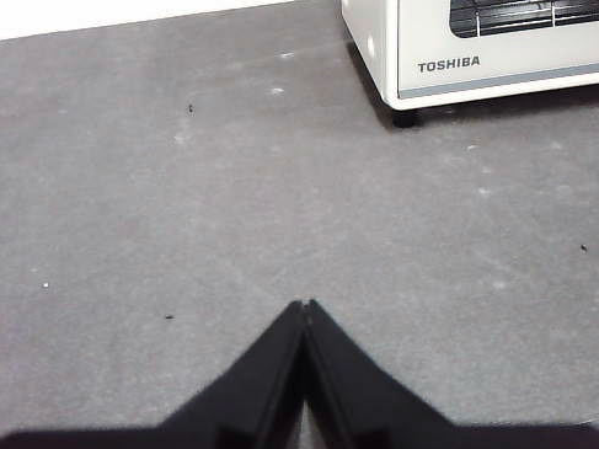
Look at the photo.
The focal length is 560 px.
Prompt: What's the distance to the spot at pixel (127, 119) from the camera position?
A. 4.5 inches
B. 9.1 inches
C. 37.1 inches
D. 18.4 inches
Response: D

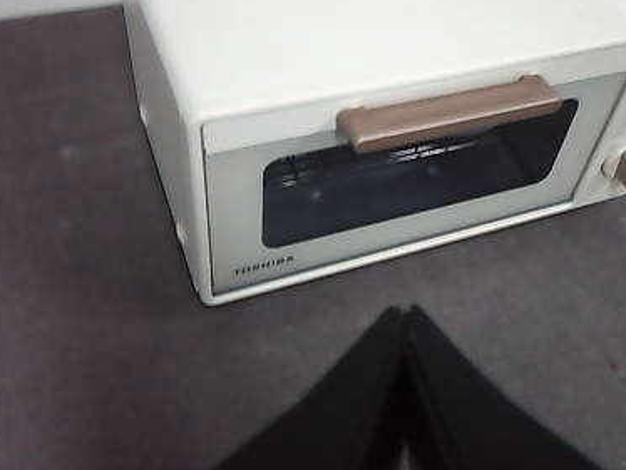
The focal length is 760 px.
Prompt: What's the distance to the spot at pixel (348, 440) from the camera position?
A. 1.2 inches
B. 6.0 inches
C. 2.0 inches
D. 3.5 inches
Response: D

